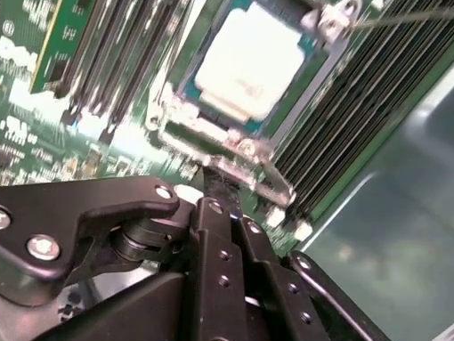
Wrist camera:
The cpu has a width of 43 mm.
